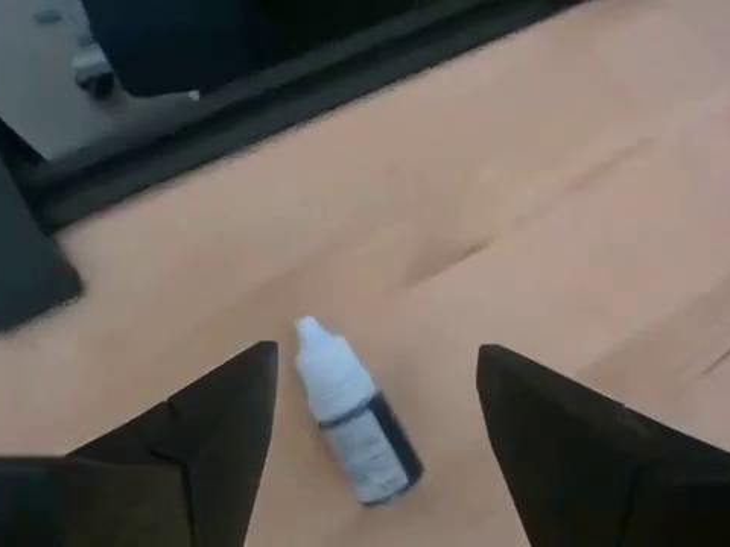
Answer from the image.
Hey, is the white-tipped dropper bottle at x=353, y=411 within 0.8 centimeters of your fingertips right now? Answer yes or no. no
